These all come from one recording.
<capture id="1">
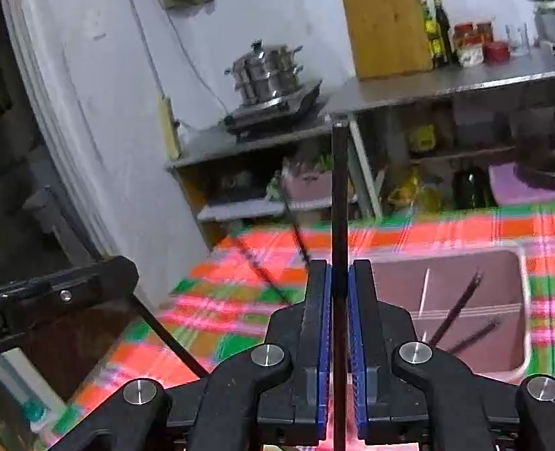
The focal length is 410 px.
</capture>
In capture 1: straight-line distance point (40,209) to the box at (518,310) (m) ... 2.80
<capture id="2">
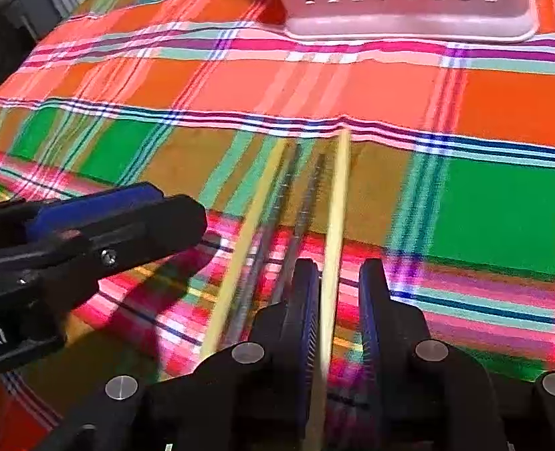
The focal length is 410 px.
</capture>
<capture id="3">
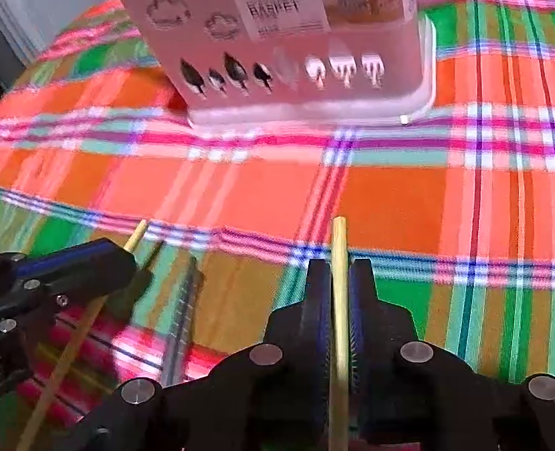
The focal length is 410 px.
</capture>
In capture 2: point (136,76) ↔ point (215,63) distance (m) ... 0.06
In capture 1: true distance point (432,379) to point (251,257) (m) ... 0.62
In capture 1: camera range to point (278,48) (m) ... 1.40
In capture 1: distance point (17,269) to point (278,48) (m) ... 2.69
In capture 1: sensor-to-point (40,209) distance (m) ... 2.42
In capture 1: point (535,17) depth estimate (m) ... 1.20
